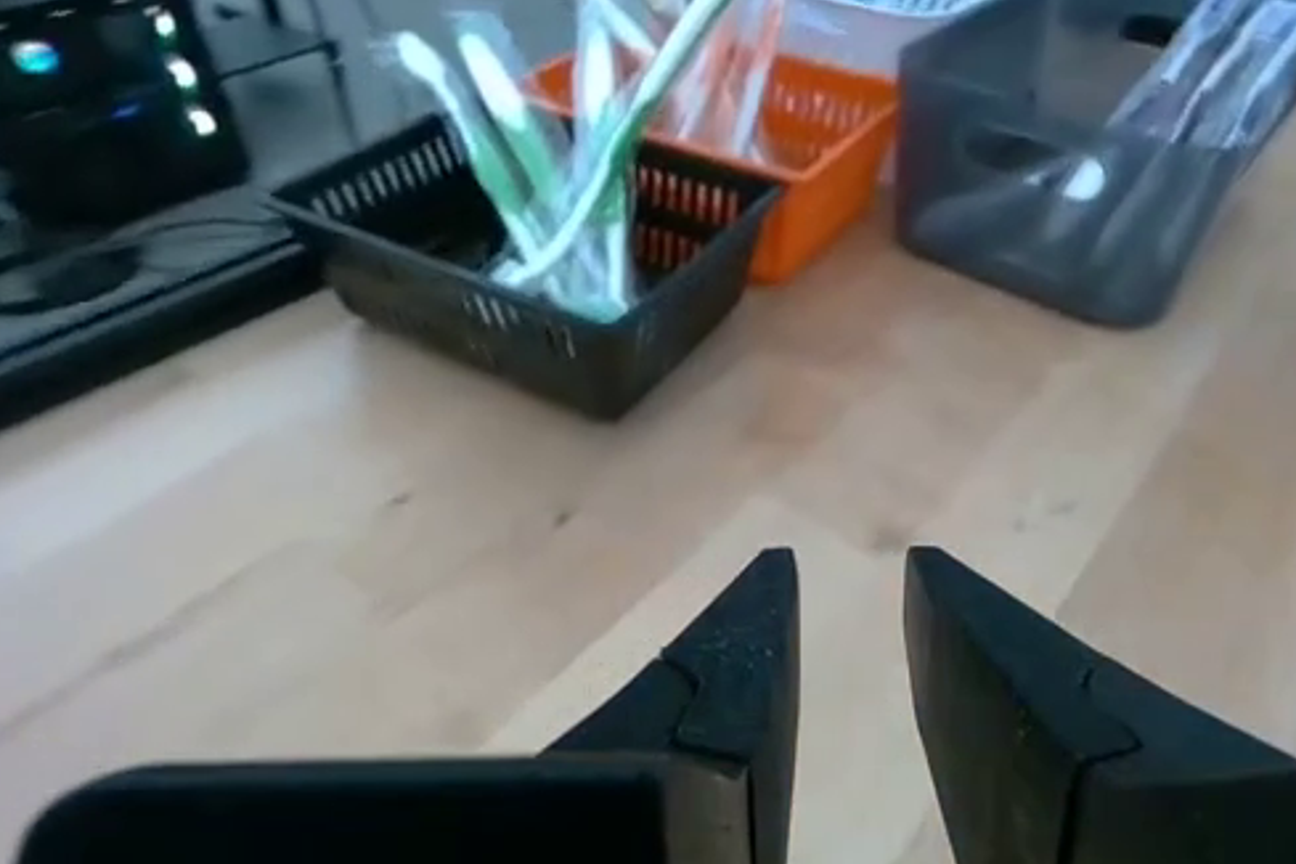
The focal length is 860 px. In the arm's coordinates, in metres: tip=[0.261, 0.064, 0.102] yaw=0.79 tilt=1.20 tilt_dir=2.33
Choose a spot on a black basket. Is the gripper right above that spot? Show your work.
Black basket: pixel (390, 210)
Where the gripper would land: below the picture
Gap right in the picture ~ -0.155 m
Gap up in the picture ~ 0.247 m
Picture right, in the arm's axes = (cos(yaw), sin(yaw)) = (cos(0.79), sin(0.79)) = (0.704, 0.710)
Picture up, in the arm's axes = (-sin(yaw), cos(yaw)) = (-0.710, 0.704)
Move = gap right * picture right + gap up * picture up = -0.155 * (0.704, 0.710) + 0.247 * (-0.710, 0.704) = (-0.284, 0.064) m
New position = tip + move = (0.261, 0.064) + (-0.284, 0.064) = (-0.023, 0.128) m
Distance to move = sqrt((-0.284)**2 + 0.064**2) = 0.291 m
Lined up (within 0.02 m)? 0.291 >= 0.02, so no
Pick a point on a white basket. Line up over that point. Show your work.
White basket: pixel (854, 33)
Where the gripper would land: below the picture
Gap right in the picture ~ 0.032 m
Gap up in the picture ~ 0.333 m
Picture right, in the arm's axes = (cos(yaw), sin(yaw)) = (cos(0.79), sin(0.79)) = (0.704, 0.710)
Picture up, in the arm's axes = (-sin(yaw), cos(yaw)) = (-0.710, 0.704)
Move = gap right * picture right + gap up * picture up = 0.032 * (0.704, 0.710) + 0.333 * (-0.710, 0.704) = (-0.214, 0.257) m
New position = tip + move = (0.261, 0.064) + (-0.214, 0.257) = (0.047, 0.321) m
Distance to move = sqrt((-0.214)**2 + 0.257**2) = 0.334 m
Lined up already (within 0.02 m)? 0.334 >= 0.02, so no
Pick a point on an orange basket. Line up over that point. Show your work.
Orange basket: pixel (830, 109)
Where the gripper would land: below the picture
Gap right in the picture ~ 0.026 m
Gap up in the picture ~ 0.332 m
Picture right, in the arm's axes = (cos(yaw), sin(yaw)) = (cos(0.79), sin(0.79)) = (0.704, 0.710)
Picture up, in the arm's axes = (-sin(yaw), cos(yaw)) = (-0.710, 0.704)
Move = gap right * picture right + gap up * picture up = 0.026 * (0.704, 0.710) + 0.332 * (-0.710, 0.704) = (-0.217, 0.252) m
New position = tip + move = (0.261, 0.064) + (-0.217, 0.252) = (0.044, 0.316) m
Distance to move = sqrt((-0.217)**2 + 0.252**2) = 0.333 m
Lined up already (within 0.02 m)? 0.333 >= 0.02, so no
